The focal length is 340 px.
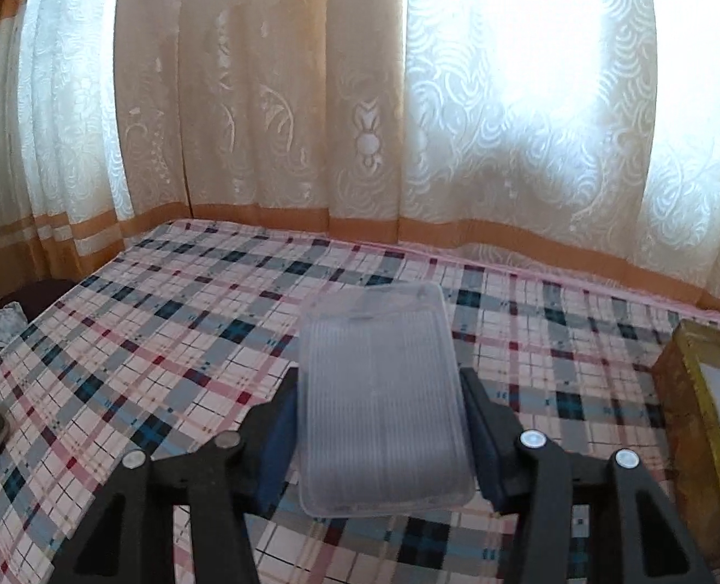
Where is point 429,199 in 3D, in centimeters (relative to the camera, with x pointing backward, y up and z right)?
(-33.5, 9.7, 7.2)

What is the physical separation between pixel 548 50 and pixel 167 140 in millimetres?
486

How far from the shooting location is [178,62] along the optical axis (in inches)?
12.33

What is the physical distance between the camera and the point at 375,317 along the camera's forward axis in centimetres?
11.9

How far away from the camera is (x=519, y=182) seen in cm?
32.0

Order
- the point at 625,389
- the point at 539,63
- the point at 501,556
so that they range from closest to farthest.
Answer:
the point at 501,556 < the point at 625,389 < the point at 539,63

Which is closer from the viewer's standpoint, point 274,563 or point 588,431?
point 274,563

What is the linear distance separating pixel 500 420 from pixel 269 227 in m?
0.388

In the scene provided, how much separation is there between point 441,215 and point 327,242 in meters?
0.130

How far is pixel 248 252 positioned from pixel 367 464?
316mm

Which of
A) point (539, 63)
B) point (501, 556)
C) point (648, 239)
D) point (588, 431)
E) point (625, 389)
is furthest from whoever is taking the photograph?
point (648, 239)

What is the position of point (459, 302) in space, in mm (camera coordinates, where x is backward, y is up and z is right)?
(-287, -10, 88)

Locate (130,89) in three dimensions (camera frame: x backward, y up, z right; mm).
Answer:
(-321, 283, -329)

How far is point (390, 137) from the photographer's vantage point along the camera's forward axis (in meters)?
0.309

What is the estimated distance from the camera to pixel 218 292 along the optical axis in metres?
0.296

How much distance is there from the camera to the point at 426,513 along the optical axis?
13.4 cm

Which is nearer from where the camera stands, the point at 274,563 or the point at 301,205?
the point at 274,563

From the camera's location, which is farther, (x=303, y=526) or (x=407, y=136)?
(x=407, y=136)

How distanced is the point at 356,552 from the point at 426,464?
0.256 feet

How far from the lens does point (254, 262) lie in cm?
34.5

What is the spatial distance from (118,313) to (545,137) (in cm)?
46.3

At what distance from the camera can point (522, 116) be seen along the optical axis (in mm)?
285

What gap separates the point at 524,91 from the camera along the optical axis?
270mm
